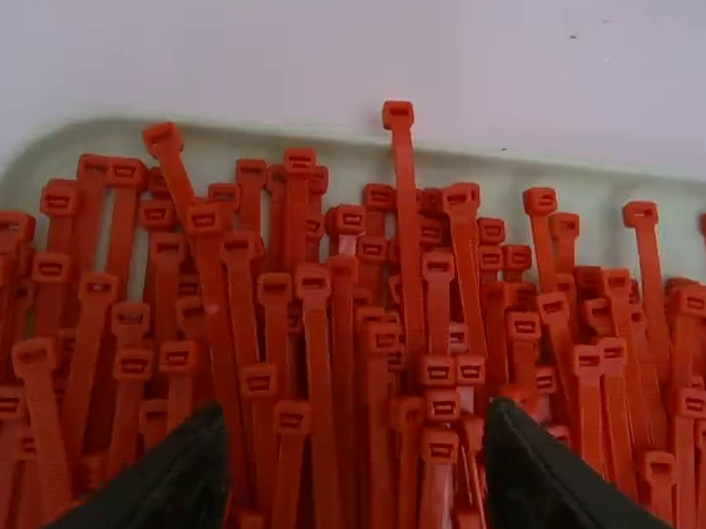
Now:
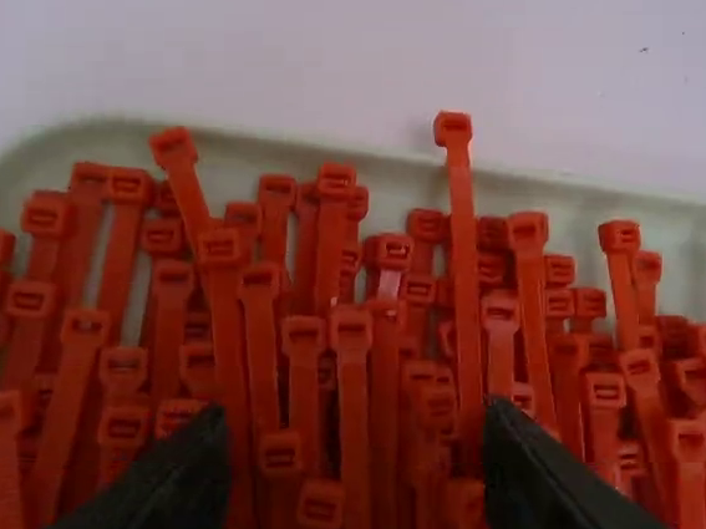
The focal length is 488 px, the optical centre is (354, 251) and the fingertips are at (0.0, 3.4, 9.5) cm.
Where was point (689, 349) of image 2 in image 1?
[597, 291]
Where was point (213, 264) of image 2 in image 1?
[199, 234]
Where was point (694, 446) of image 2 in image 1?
[591, 365]
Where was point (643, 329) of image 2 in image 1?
[560, 276]
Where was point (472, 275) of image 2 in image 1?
[414, 237]
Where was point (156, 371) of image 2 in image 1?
[157, 321]
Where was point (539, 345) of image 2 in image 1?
[473, 292]
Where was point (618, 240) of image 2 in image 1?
[536, 204]
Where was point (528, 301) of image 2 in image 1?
[462, 257]
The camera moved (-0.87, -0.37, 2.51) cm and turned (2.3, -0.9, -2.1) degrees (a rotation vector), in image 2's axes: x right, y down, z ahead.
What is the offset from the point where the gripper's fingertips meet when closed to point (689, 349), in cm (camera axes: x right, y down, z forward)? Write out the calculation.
In image 1: (597, 291)
Lens distortion: small
Corrected for the turn = (597, 291) rotated by (-2.3, 0.9, 2.1) degrees = (606, 320)
Disparity in x = 606 - 689 = -83 px
Pixels from centre = 606 - 354 = 252 px
Depth = (focal length · move right - pixels from centre · move ahead) / disparity = (488 · (-0.87) - 252 · 2.51) / (-83) = (-424.56 - 632.52) / (-83) = -1057.08 / (-83) = 12.7 cm
Right of the camera = (x - centre x) · depth / focal length = (689 - 354) · 12.7 / 488 = 8.7 cm
Down from the camera = (y - centre y) · depth / focal length = (349 - 251) · 12.7 / 488 = 2.6 cm
From the fingertips = (right, down, depth) - fingertips = (8.7, 2.6, 12.7) - (0.0, 3.4, 9.5) = (8.7, -0.8, 3.2) cm
Would the fingertips close on that exact spot? no
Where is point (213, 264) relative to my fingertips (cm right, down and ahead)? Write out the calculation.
In image 1: (199, 234)
Lens distortion: small
Corrected for the turn = (199, 234) rotated by (-2.3, 0.9, 2.1) degrees = (208, 248)
Disparity in y = 248 - 264 = -16 px
Pixels from centre = 248 - 251 = -3 px
Depth = (focal length · move down - pixels from centre · move ahead) / disparity = (488 · (-0.37) - (-3) · 2.51) / (-16) = (-180.56 - (-7.53)) / (-16) = -173.03 / (-16) = 10.8 cm
Right of the camera = (x - centre x) · depth / focal length = (213 - 354) · 10.8 / 488 = -3.1 cm
Down from the camera = (y - centre y) · depth / focal length = (264 - 251) · 10.8 / 488 = 0.3 cm
From the fingertips = (right, down, depth) - fingertips = (-3.1, 0.3, 10.8) - (0.0, 3.4, 9.5) = (-3.1, -3.1, 1.3) cm
Would the fingertips close on that exact spot? no
